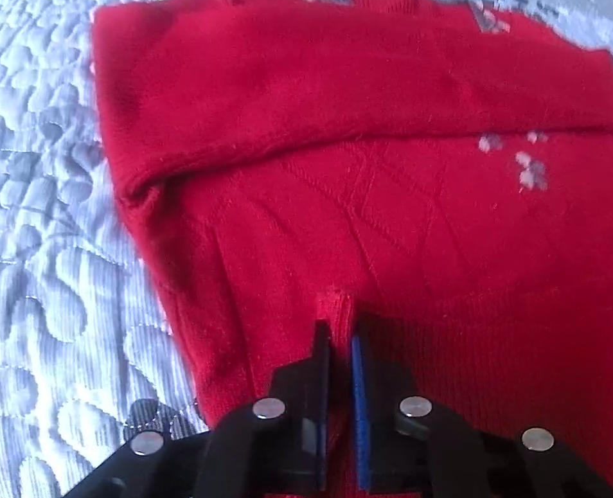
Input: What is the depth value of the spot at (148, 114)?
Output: About 18.2 centimetres from the camera.
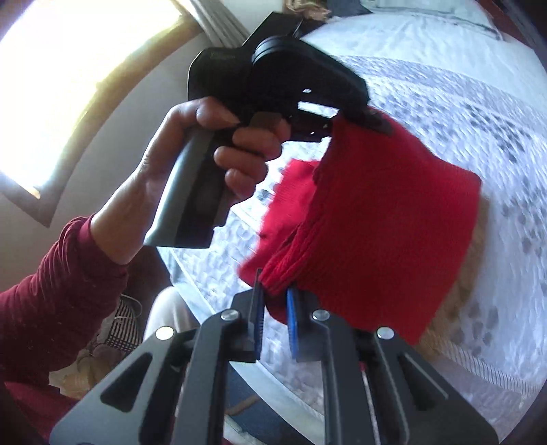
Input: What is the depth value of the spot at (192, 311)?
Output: About 35.6 centimetres from the camera.
